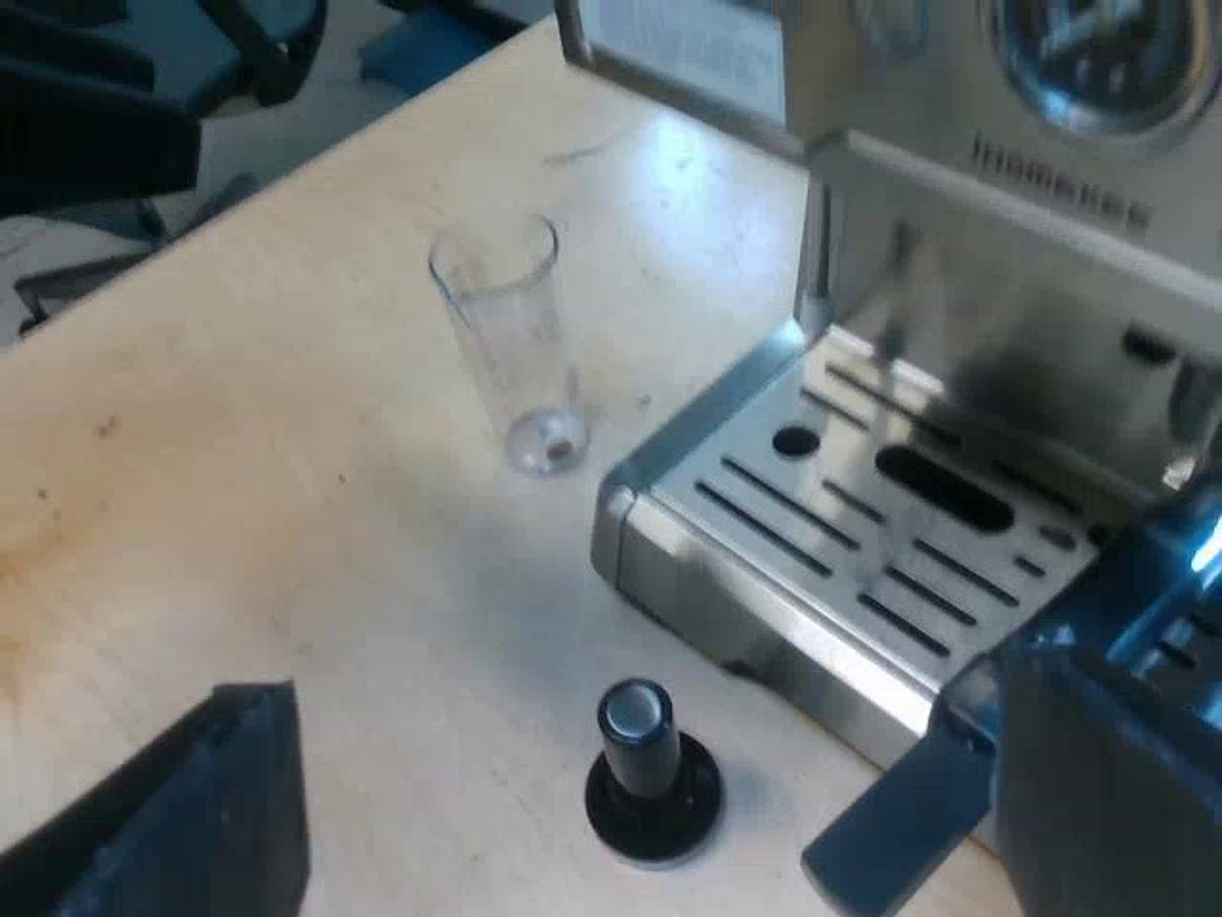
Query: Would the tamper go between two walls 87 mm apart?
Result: Yep
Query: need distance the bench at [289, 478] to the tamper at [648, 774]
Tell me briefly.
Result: My estimate is 256 mm.
